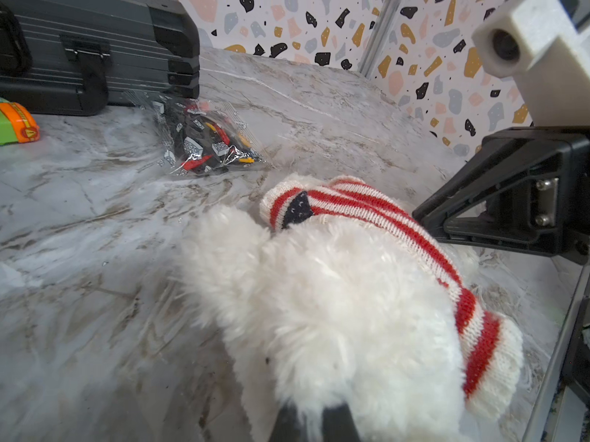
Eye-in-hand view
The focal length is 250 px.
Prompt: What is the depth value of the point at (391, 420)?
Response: Around 75mm.

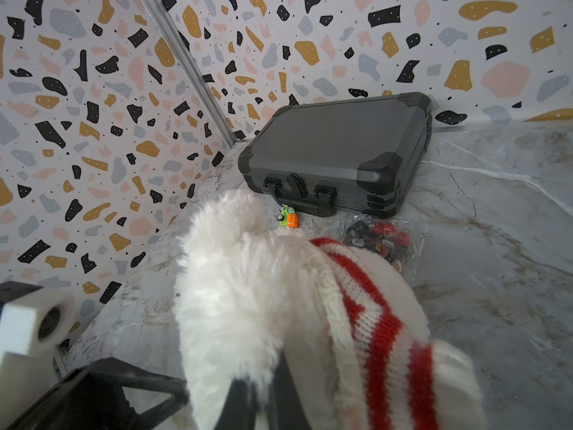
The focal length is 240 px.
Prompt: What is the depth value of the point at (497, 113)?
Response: Around 483mm.

